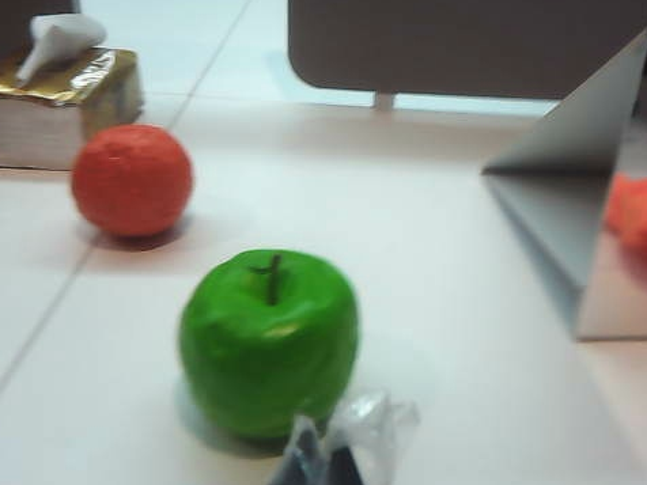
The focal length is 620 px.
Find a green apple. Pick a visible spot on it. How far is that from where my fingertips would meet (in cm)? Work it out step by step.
Where the fingertips would meet: at (320, 458), depth: about 9.5 cm
Green apple: at (271, 341), depth: about 24.3 cm
Forward = object depth - fingertip depth = 24.3 - 9.5 = 14.8 cm
Right of the fingertips: about -3.4 cm
Down from the fingertips: about 1.4 cm
Straight-line distance = sqrt(forward^2 + right^2 + down^2) = sqrt(14.8^2 + (-3.4)^2 + 1.4^2) = 15.2 cm
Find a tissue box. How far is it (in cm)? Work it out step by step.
Location: (45, 108)
Edges: (39, 76), (57, 169)
Apparent size = sqrt((57 - 39)^2 + (169 - 76)^2) = 95 px
Actual size: about 7.2 cm
Distance = focal length * actual size / apparent size = 620 * 7.2 / 95 = 47.0 cm
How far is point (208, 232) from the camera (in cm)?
42.3
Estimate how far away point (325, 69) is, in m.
0.62
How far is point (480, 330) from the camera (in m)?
0.36
